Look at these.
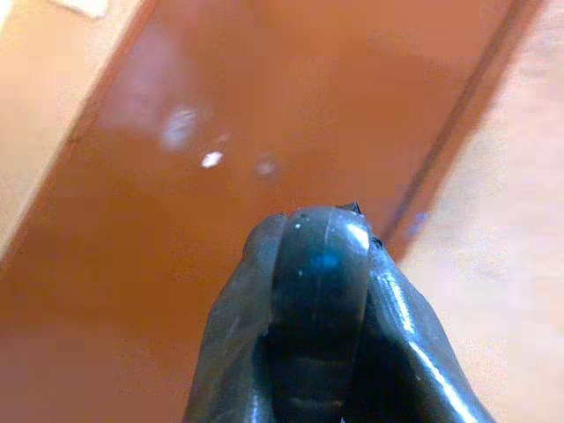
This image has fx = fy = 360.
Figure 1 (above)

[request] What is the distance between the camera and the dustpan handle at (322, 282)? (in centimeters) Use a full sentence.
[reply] The dustpan handle at (322, 282) sits 5.7 cm from the camera.
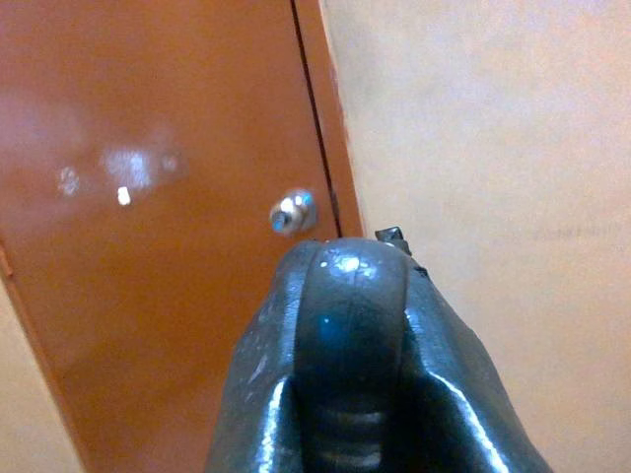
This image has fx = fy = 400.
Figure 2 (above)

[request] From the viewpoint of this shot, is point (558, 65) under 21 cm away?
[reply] No.
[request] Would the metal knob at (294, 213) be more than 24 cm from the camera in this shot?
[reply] Yes.
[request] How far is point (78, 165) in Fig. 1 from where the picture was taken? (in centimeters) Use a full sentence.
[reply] In camera coordinates, point (78, 165) in Fig. 1 has a depth of 86.6 cm.
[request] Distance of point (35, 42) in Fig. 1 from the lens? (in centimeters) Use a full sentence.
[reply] Point (35, 42) in Fig. 1 is at a depth of 90.7 cm.
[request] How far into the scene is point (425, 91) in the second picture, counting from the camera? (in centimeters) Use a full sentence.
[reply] Along the camera's viewing axis, point (425, 91) in the second picture is 47.3 cm out.
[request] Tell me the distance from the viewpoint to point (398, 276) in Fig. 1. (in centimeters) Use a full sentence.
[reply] Point (398, 276) in Fig. 1 appears at a camera distance of 6.7 cm.
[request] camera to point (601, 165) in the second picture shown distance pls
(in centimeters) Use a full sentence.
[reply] Measured from the camera, point (601, 165) in the second picture shown is 42.8 cm away.
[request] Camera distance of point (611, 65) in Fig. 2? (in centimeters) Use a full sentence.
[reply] From the lens, point (611, 65) in Fig. 2 is about 40.6 cm away.
